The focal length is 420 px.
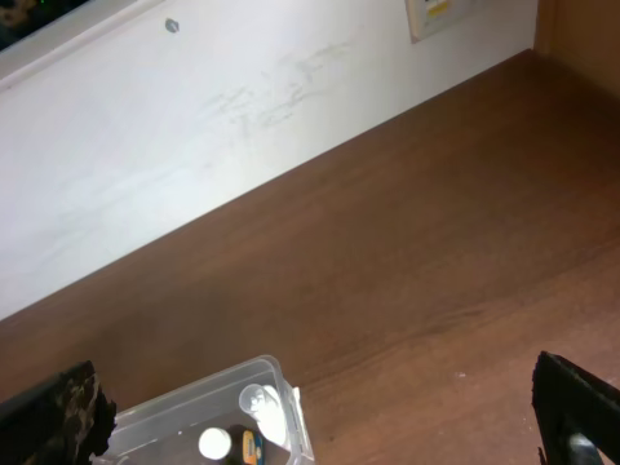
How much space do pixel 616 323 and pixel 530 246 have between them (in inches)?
5.31

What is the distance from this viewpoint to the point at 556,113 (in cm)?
69.9

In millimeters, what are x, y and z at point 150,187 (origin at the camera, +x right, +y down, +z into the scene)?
(-285, -79, 738)

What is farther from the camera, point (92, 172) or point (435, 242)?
point (92, 172)

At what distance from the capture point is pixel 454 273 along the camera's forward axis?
0.593 metres

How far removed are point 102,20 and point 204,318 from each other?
453 mm

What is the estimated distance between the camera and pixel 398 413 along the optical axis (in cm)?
51.1

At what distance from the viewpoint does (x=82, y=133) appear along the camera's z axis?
62.6 centimetres

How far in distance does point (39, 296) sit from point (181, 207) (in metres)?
0.352

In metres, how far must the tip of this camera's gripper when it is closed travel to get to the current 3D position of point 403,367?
0.482

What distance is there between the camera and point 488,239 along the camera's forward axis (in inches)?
23.85

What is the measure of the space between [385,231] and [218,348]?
1.038 feet

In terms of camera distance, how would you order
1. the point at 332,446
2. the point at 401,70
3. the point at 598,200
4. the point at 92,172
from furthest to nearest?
the point at 401,70
the point at 92,172
the point at 598,200
the point at 332,446

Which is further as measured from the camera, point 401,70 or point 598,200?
point 401,70

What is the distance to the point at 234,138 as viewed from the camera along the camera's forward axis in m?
0.726

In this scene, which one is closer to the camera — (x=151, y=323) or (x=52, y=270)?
(x=151, y=323)

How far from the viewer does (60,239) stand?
747 mm

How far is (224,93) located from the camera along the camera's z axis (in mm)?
662

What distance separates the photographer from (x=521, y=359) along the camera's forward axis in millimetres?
504

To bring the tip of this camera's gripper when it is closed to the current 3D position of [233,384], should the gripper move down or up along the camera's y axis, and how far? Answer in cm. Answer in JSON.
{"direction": "down", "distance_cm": 15.1}

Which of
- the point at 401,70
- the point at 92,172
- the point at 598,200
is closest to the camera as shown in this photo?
the point at 598,200

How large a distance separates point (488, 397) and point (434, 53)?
1.863 feet

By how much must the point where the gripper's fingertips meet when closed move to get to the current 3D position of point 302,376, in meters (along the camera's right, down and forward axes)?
(-0.007, 0.163, 0.479)

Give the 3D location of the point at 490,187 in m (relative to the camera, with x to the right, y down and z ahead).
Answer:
(0.278, -0.069, 0.654)

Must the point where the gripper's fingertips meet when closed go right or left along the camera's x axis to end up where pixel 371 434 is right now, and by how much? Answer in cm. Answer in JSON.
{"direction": "right", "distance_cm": 7.7}

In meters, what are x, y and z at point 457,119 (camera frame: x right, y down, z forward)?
(0.265, -0.203, 0.759)

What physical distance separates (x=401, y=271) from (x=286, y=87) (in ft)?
1.156
